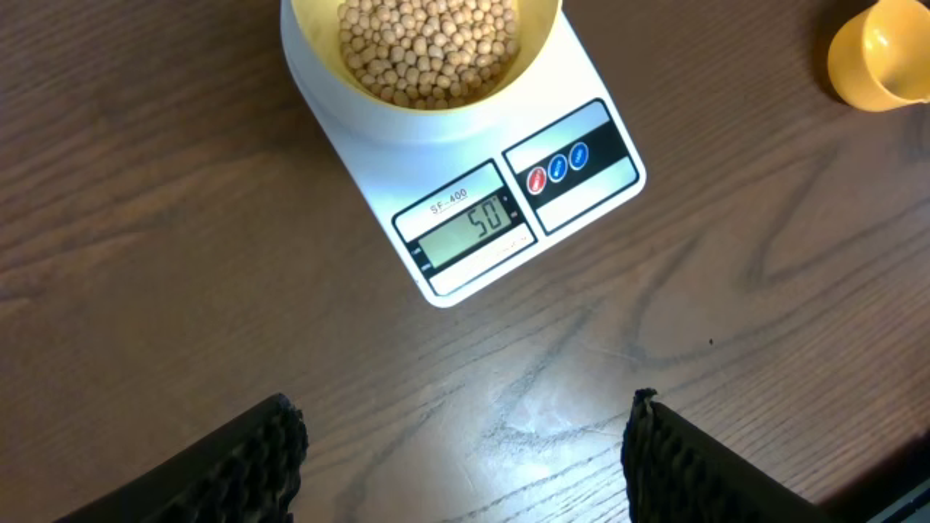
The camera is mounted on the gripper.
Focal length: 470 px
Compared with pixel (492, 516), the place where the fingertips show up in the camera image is higher.
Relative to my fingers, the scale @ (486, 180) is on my right.
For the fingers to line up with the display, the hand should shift 0.009 m right.
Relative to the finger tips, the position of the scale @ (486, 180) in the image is higher.
